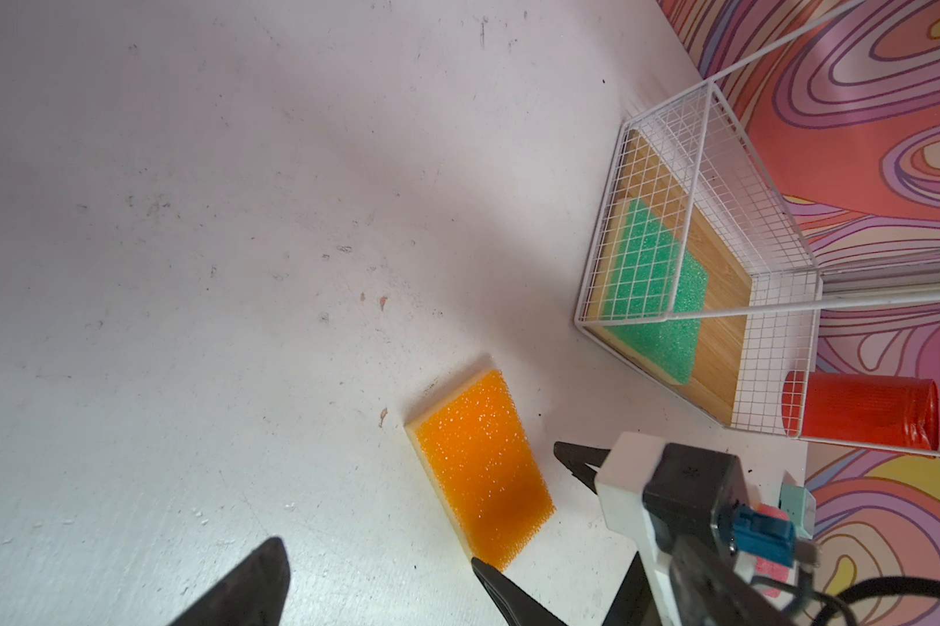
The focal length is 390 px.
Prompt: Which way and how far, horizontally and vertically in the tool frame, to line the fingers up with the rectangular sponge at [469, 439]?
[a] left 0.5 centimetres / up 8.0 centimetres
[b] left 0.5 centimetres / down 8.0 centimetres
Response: [b] left 0.5 centimetres / down 8.0 centimetres

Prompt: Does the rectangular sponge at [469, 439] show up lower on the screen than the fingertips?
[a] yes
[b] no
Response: [b] no

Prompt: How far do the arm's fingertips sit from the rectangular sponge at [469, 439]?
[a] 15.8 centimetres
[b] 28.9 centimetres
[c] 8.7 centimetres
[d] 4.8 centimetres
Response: [a] 15.8 centimetres

